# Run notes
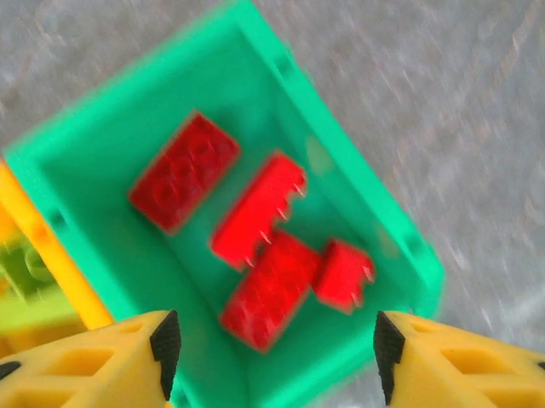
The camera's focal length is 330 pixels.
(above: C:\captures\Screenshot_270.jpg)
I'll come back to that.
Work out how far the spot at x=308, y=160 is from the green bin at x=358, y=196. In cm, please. 5.7 centimetres
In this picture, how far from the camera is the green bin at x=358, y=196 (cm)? 13.9 centimetres
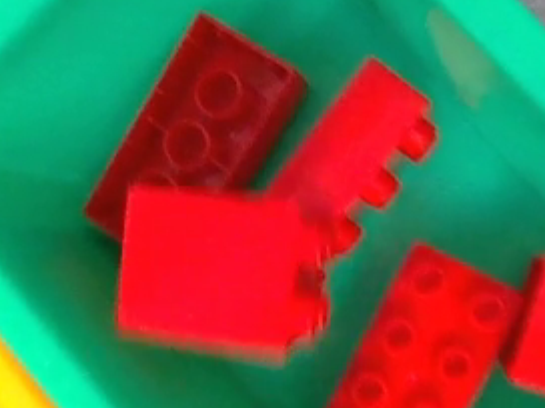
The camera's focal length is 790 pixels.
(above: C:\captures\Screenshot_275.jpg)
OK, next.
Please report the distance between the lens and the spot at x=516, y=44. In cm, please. 14.4 centimetres
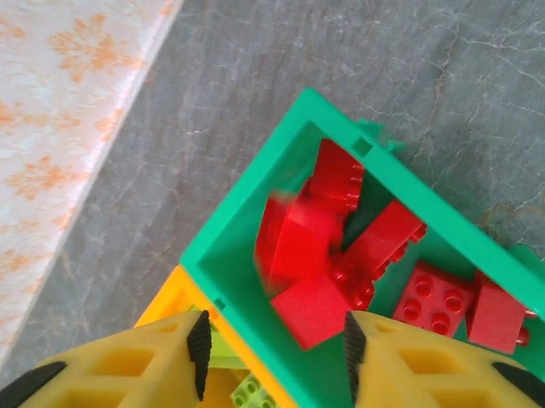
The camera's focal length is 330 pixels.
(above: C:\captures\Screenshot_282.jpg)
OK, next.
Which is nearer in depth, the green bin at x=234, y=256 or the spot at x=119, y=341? the spot at x=119, y=341
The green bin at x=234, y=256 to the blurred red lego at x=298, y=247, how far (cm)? 5.4 centimetres
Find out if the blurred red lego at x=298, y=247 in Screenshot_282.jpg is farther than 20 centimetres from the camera no
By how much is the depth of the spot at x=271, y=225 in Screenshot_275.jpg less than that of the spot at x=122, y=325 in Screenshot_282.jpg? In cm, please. 19.2 centimetres
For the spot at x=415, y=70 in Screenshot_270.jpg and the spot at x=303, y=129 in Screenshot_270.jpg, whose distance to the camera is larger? the spot at x=415, y=70 in Screenshot_270.jpg
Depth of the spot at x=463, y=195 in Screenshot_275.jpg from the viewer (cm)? 21.7 centimetres
